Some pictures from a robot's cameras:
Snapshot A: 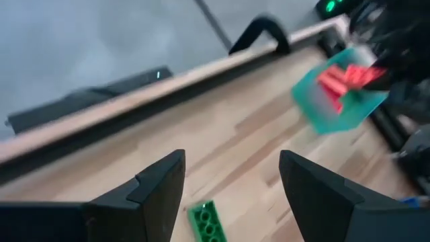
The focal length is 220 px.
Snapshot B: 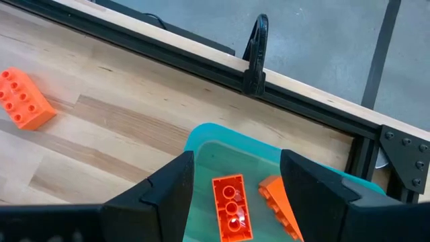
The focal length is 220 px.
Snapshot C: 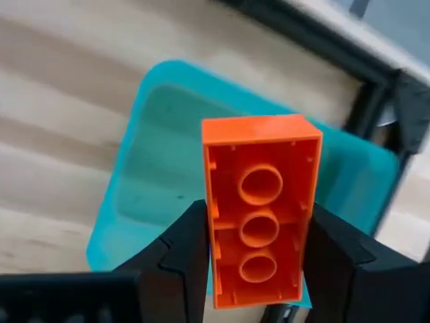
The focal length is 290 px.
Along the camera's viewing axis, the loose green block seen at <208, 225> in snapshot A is 27.0 centimetres out.
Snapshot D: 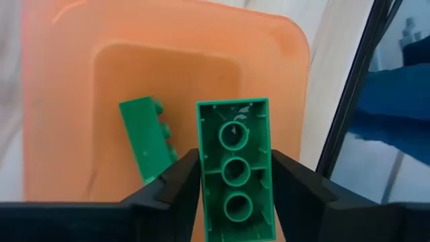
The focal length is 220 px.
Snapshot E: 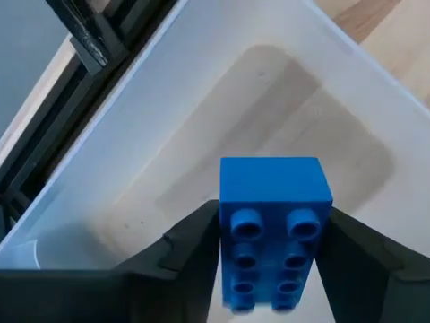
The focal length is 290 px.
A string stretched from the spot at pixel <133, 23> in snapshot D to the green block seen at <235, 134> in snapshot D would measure 10.9 centimetres.
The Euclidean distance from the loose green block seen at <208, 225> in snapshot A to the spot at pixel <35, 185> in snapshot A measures 20.0 centimetres.
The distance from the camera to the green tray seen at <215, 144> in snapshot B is 25.6 centimetres.
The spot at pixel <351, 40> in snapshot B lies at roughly 128.8 centimetres from the camera.
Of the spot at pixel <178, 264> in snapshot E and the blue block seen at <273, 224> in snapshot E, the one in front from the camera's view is the spot at pixel <178, 264> in snapshot E.
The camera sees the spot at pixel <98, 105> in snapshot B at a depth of 25.7 centimetres.
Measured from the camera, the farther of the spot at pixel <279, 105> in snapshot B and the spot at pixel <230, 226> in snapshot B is the spot at pixel <279, 105> in snapshot B.
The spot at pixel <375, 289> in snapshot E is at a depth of 6.1 centimetres.
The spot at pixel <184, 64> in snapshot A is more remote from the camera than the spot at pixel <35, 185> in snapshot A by 120.6 centimetres.
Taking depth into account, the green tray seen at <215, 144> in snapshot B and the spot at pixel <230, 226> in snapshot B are 9.0 centimetres apart.
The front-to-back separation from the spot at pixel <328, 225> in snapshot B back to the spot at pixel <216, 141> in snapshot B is 18.9 centimetres.
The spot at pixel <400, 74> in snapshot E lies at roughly 14.2 centimetres from the camera.
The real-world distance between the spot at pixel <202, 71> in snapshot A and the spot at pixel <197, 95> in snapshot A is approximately 4.4 centimetres.
